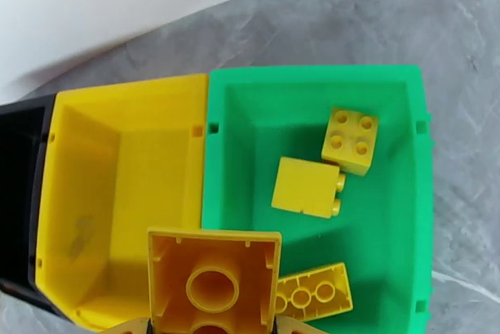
As the camera sees it, how much left or right, up or down, and forward or back does the green bin at pixel (396,263) need to travel to get to the yellow bin at pixel (110,157)? Left: 19.4 centimetres, up: 6.4 centimetres, forward: 10.6 centimetres.
In camera depth, does carrying the green bin at pixel (396,263) to the long yellow brick at pixel (212,287) take it farther from the lens or closer to the lens? Closer.
In image coordinates, must the yellow bin at pixel (110,157) move up or down to reach the long yellow brick at pixel (212,287)? Down.
Getting the long yellow brick at pixel (212,287) to the yellow bin at pixel (110,157) means moving it which way on screen, right or left? Left.
